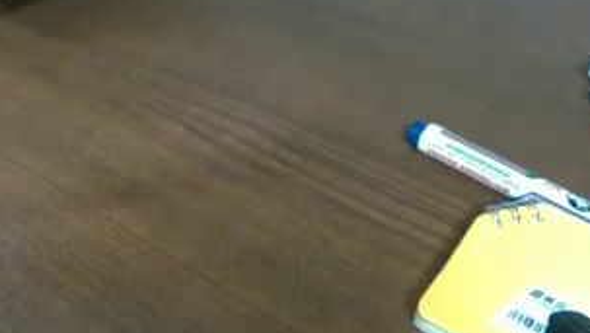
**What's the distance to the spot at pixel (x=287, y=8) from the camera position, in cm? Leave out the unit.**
44.5

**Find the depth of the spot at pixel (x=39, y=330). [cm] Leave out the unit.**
26.7

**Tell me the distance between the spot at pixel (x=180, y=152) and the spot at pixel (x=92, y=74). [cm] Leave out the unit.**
9.8

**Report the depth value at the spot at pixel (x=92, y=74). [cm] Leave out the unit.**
39.3

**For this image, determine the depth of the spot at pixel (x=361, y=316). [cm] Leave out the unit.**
27.3

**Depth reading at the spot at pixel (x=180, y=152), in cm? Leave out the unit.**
34.3

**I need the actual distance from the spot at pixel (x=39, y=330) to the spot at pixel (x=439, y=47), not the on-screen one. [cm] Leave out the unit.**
28.5

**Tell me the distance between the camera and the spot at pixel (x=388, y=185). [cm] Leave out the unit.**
32.5

